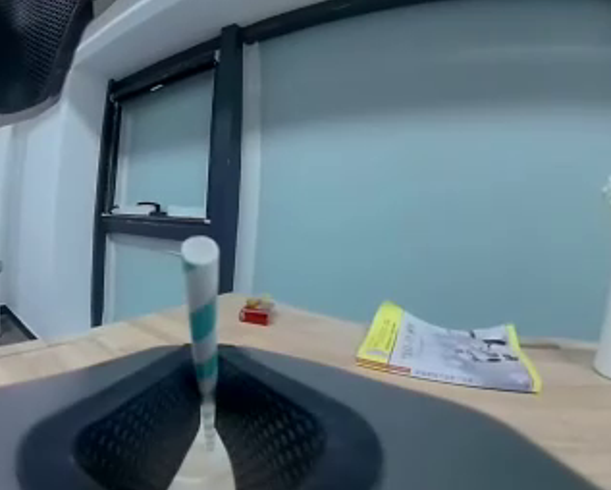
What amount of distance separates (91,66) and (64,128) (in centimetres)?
39.1

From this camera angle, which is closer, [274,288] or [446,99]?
[446,99]

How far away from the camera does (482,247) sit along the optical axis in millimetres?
849

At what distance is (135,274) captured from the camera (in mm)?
1319

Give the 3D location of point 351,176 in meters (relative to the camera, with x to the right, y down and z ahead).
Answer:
(0.157, -0.221, 0.966)

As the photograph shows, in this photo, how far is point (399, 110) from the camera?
0.896 m

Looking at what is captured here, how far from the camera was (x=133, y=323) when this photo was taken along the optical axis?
43.9 centimetres

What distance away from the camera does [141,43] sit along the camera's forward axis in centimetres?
99.2

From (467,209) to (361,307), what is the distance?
437 millimetres

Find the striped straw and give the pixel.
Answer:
(199, 298)

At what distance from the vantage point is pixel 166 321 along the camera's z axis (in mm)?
476

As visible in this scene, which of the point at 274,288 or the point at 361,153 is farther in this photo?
the point at 274,288

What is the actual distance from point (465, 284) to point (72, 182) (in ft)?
5.777

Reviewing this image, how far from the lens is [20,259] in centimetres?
132.7

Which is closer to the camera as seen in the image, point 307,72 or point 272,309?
point 272,309

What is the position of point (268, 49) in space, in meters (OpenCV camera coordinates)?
(-0.109, -0.794, 1.032)

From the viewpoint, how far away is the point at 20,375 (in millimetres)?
215

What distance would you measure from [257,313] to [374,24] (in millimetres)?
1021
